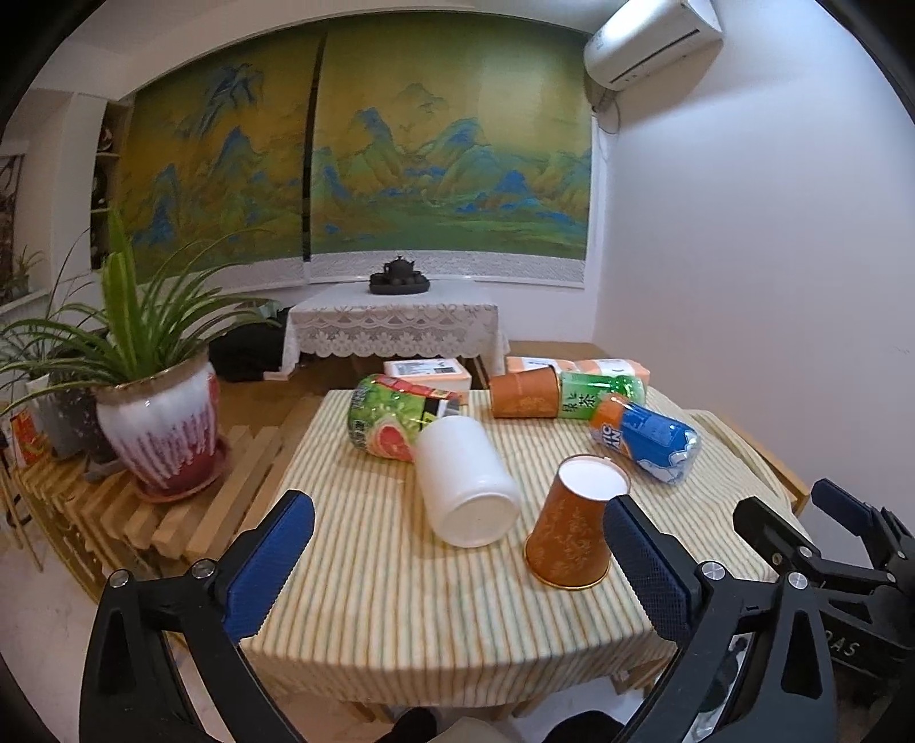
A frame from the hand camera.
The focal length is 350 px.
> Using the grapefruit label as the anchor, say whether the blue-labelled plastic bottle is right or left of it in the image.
Right.
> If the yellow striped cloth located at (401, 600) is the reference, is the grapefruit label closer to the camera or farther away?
Farther.
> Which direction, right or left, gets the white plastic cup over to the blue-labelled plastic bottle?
Right.
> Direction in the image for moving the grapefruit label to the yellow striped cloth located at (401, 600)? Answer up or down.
Down.
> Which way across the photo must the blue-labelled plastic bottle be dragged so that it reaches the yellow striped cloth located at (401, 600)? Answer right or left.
Left.
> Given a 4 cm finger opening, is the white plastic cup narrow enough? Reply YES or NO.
NO.
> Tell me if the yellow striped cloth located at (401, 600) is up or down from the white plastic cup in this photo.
Down.
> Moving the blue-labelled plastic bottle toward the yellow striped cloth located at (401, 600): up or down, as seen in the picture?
Down.
